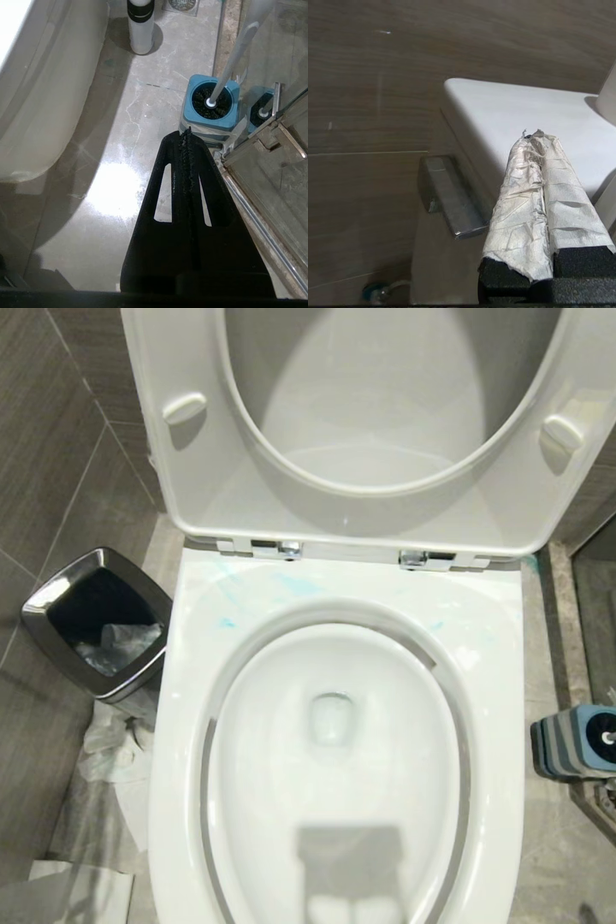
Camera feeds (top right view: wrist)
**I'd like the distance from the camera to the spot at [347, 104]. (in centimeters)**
39.4 cm

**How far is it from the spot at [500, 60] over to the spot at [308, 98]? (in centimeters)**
26.5 cm

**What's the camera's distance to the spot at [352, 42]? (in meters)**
0.344 m

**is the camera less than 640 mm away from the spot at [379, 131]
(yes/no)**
yes

